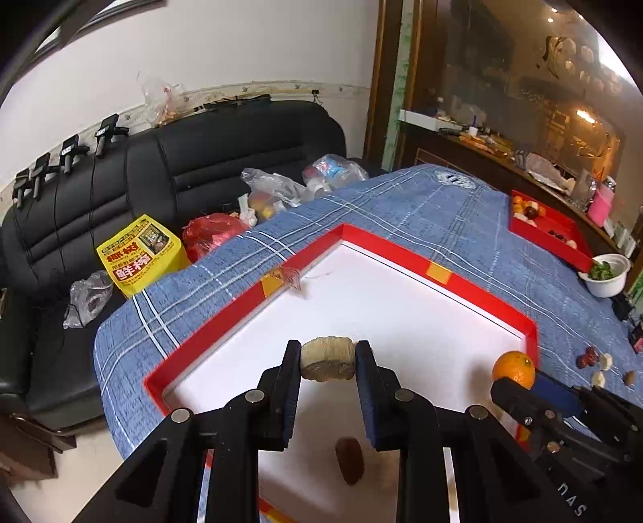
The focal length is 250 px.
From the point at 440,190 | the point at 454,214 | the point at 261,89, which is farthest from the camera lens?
the point at 261,89

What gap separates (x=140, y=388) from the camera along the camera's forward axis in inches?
5.49

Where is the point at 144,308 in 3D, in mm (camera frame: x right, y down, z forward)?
(-177, 23, 198)

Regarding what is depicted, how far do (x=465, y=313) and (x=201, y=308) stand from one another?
26.3 cm

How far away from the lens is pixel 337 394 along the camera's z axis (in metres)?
0.166

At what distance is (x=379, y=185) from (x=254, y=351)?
0.389 meters

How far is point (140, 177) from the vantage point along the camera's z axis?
2.275ft

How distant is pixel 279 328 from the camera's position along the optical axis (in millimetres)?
203

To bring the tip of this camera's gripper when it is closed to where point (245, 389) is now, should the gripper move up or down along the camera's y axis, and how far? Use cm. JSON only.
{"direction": "down", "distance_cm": 3.9}

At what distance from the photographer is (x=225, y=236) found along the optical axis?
2.203 feet

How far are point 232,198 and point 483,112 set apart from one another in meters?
1.203

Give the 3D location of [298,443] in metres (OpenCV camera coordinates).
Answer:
(-0.016, 0.103, 0.137)

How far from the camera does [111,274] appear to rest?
492 millimetres

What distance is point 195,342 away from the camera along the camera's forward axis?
158 millimetres

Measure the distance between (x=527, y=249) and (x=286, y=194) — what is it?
738 mm

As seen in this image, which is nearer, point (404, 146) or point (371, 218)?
point (371, 218)

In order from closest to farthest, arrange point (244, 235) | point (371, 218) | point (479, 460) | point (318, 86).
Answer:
1. point (479, 460)
2. point (244, 235)
3. point (371, 218)
4. point (318, 86)

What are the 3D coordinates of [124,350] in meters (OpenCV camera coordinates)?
(-0.171, 0.056, 0.158)

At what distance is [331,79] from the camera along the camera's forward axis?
1.079 m

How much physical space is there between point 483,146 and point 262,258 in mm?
974

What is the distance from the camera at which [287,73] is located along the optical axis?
3.093 feet

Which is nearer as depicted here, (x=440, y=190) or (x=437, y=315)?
(x=437, y=315)

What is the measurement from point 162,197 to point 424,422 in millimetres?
1038

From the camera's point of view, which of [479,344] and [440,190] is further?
[440,190]

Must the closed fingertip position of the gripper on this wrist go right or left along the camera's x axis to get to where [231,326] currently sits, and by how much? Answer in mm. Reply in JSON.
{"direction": "left", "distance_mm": 72}

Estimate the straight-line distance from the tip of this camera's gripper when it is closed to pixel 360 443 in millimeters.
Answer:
76

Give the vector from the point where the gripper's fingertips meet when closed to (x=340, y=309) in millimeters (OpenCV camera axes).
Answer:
(16, -13, 94)
